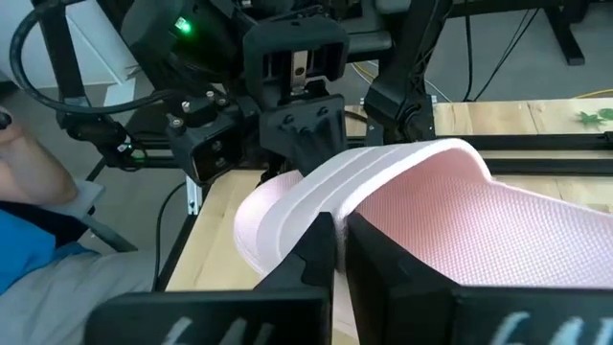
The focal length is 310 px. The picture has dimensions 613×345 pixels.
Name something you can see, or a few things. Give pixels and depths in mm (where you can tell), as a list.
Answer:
- ribbed strap (354, 182): 118 mm
- blue sleeve (39, 259)

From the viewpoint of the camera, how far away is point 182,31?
20.0 centimetres

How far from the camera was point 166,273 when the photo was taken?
514mm

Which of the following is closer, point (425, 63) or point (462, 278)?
point (462, 278)

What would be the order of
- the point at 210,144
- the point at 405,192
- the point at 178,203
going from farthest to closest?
1. the point at 178,203
2. the point at 210,144
3. the point at 405,192

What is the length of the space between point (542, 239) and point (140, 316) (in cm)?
14.6

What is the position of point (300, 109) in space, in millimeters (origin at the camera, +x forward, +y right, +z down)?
(185, -7, -38)

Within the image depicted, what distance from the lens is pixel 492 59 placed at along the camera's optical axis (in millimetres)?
2027

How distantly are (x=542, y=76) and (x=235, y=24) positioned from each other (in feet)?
7.286

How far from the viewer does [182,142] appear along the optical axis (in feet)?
0.684

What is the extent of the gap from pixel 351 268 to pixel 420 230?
0.234 feet

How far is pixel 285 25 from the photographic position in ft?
0.559

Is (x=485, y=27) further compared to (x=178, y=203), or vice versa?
(x=485, y=27)

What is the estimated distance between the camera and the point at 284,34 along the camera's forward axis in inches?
6.46

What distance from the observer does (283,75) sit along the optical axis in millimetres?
178

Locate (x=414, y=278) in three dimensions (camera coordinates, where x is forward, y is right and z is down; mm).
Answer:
(62, 21, 21)

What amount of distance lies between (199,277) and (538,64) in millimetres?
2296

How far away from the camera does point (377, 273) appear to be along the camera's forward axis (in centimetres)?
6.5
